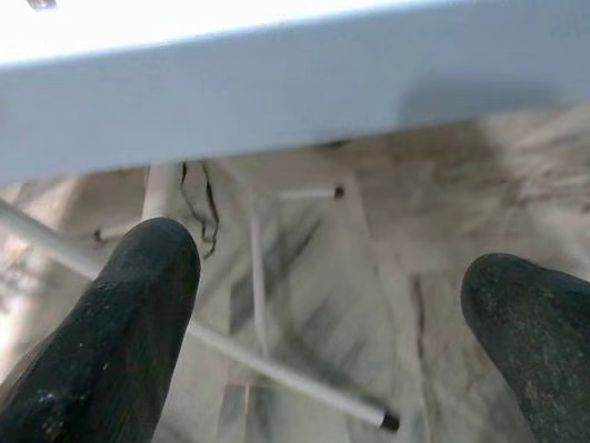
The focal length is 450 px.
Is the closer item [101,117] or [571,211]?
[101,117]

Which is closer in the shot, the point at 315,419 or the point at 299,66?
the point at 299,66

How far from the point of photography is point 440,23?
119mm

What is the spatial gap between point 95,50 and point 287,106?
0.173ft

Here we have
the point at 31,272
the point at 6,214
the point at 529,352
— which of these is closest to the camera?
the point at 529,352

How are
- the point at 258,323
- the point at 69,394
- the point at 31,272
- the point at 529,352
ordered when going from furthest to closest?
the point at 31,272, the point at 258,323, the point at 529,352, the point at 69,394

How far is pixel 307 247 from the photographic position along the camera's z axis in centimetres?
96.7

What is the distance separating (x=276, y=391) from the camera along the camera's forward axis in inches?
30.81

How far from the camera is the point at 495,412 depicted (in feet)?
2.383

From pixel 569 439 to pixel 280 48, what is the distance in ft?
0.344

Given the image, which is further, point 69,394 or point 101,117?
point 101,117

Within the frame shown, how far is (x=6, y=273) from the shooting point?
40.90 inches

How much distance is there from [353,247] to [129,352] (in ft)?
2.967

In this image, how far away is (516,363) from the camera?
3.19 inches

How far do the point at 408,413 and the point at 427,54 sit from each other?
0.735 meters

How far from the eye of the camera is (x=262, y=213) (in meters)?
1.044

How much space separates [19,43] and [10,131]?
0.083 ft

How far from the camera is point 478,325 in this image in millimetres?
96

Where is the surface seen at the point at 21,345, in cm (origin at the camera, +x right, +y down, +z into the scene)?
(-54.9, 25.0, 90.3)

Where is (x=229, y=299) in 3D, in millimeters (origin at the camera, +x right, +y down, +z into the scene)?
(-131, 157, 898)

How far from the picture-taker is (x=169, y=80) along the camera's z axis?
125 millimetres

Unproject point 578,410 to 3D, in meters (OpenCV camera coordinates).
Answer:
(0.042, 0.028, 0.064)

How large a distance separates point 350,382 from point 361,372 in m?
0.027
